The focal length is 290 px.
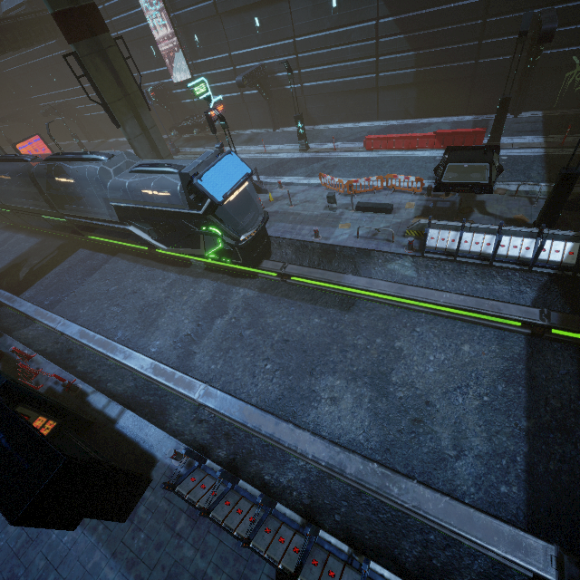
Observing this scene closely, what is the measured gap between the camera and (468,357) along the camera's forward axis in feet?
32.7

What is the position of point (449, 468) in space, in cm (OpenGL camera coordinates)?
(441, -494, -804)

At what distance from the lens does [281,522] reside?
694cm

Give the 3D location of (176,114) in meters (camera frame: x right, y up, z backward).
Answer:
(-11.94, 18.41, -30.44)

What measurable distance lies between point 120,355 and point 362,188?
49.3 ft

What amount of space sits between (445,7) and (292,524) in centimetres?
2549

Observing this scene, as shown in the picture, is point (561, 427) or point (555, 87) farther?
point (555, 87)

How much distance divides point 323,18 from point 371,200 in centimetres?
1430

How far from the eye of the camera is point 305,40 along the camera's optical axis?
20781 millimetres

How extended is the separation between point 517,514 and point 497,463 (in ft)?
3.59

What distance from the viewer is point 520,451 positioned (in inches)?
313

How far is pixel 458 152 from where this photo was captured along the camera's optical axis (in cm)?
1234

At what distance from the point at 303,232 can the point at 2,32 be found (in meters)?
34.2

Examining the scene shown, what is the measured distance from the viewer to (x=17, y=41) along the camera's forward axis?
26594 millimetres

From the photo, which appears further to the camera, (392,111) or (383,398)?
(392,111)

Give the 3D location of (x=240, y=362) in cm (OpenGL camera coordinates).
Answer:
(-202, -295, -1188)

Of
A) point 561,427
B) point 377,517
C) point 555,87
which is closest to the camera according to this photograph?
point 377,517

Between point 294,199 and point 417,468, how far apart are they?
14.4 m

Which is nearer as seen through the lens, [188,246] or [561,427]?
[561,427]

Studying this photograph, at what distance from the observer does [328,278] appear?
12.9 meters

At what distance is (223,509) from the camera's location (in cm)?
709

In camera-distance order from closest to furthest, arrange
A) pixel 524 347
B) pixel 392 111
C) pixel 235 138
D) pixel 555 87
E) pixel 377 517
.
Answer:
pixel 377 517 → pixel 524 347 → pixel 555 87 → pixel 392 111 → pixel 235 138

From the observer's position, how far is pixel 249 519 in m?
6.91
